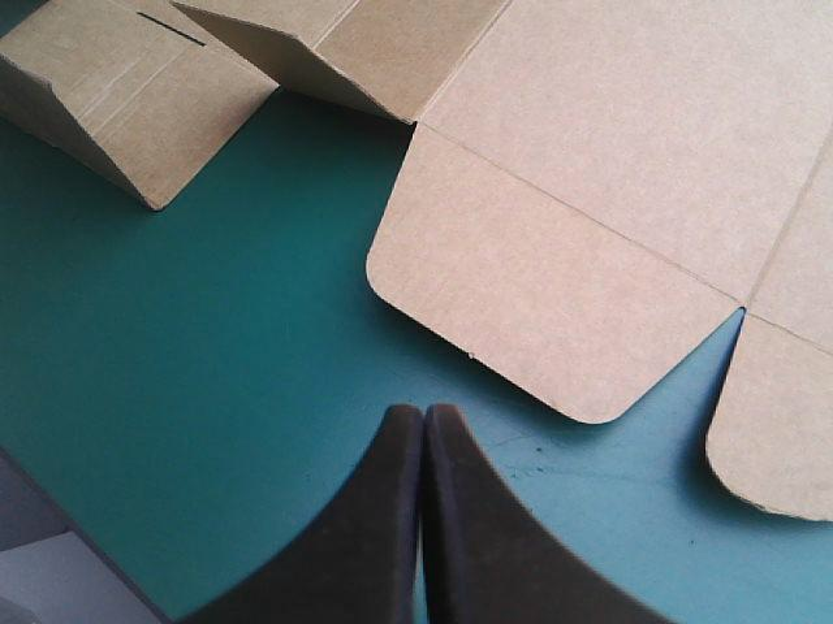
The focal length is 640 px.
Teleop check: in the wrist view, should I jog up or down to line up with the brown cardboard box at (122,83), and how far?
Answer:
up 4.8 cm
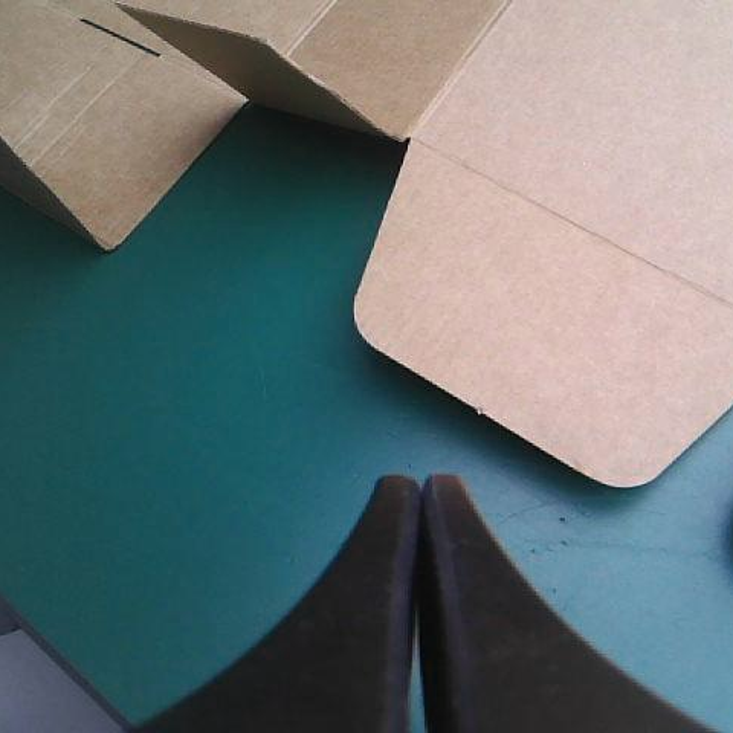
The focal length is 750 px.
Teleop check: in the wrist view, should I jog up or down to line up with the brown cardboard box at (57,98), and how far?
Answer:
up 4.7 cm
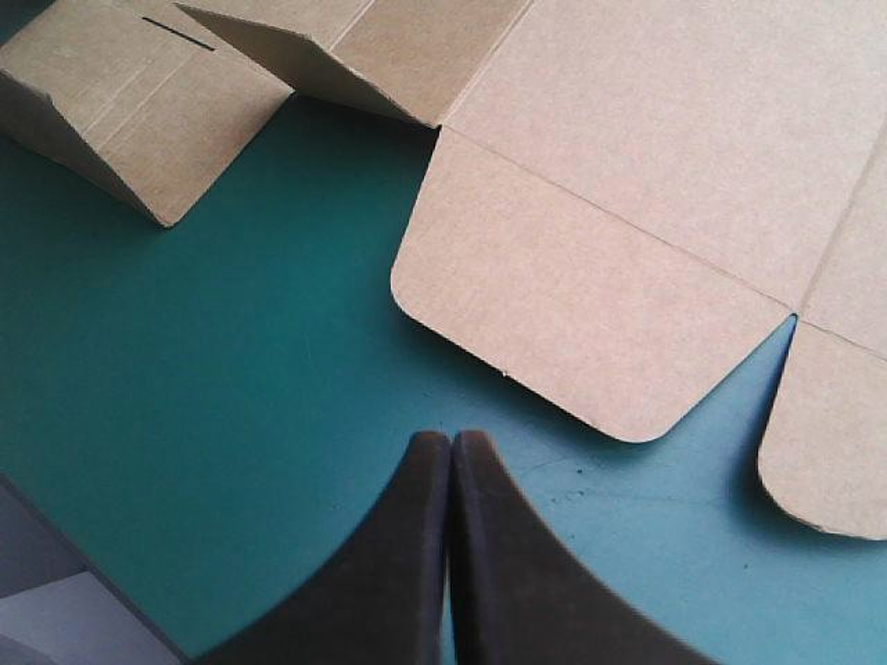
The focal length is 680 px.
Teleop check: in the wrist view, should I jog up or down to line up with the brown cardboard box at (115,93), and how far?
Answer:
up 4.5 cm
